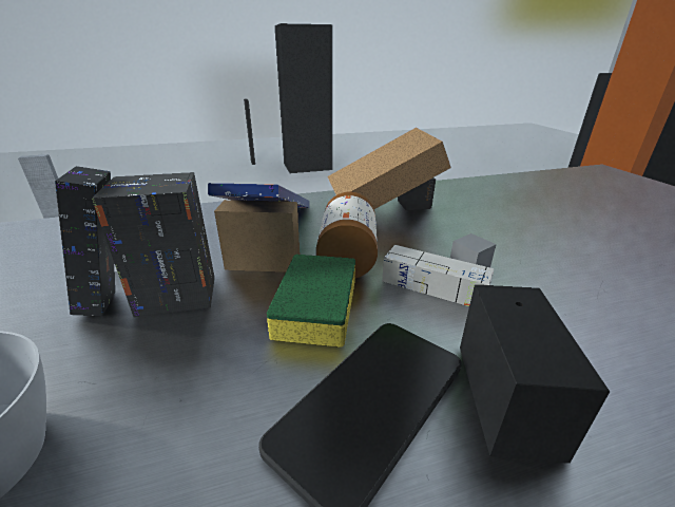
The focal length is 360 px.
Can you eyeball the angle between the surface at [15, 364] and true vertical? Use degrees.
15
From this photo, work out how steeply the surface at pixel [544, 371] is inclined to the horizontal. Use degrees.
0
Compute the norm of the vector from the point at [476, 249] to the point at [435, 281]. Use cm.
6.8
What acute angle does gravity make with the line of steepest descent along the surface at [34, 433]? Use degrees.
17
